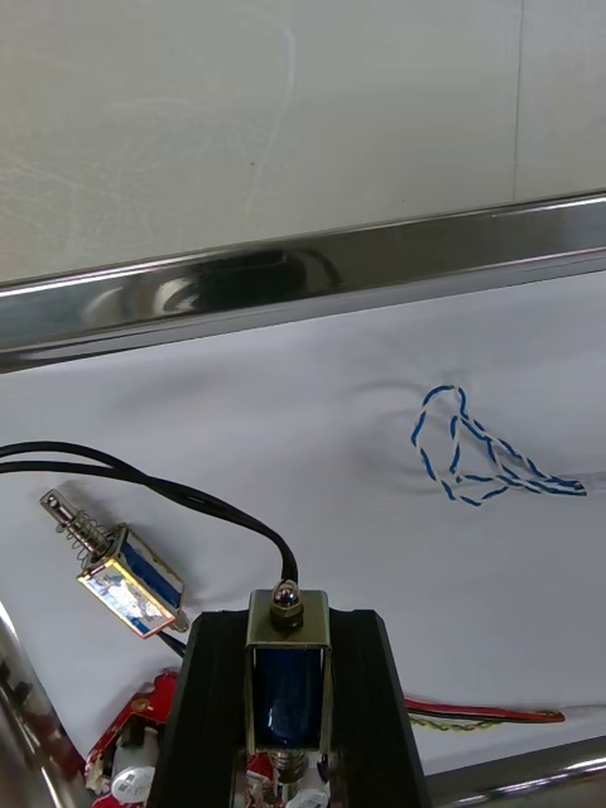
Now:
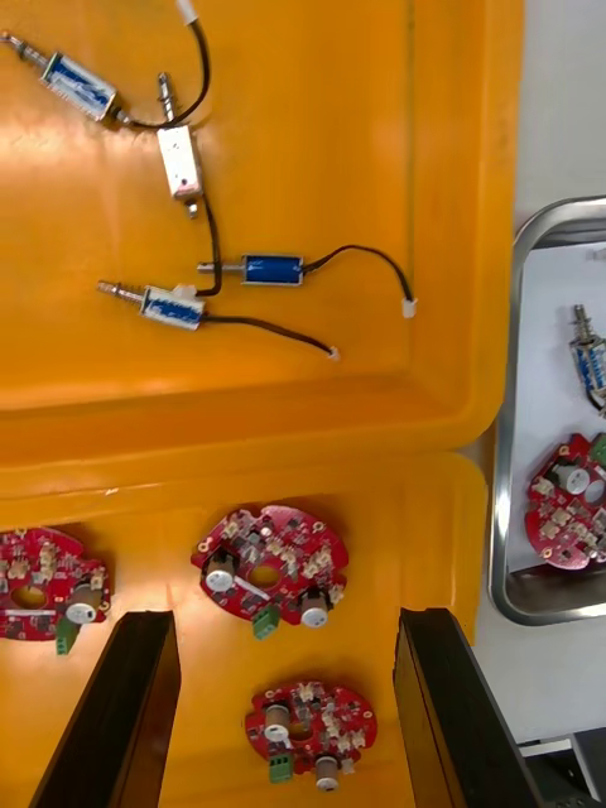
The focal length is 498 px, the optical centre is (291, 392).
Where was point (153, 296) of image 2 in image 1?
out of view
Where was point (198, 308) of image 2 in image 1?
out of view
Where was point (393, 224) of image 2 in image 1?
out of view
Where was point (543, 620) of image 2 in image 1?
out of view
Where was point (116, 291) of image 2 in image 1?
out of view
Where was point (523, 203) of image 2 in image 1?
out of view
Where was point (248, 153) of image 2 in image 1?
out of view
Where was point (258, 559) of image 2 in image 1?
out of view
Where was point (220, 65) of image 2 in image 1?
out of view
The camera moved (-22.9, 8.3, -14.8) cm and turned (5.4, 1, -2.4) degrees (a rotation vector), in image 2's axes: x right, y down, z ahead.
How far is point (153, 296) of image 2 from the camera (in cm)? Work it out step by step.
Same point in image 1: out of view, so can't triangulate
Depth by eye ~ 24.5 cm
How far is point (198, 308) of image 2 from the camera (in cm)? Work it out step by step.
Same point in image 1: out of view, so can't triangulate
Depth by eye ~ 24.8 cm
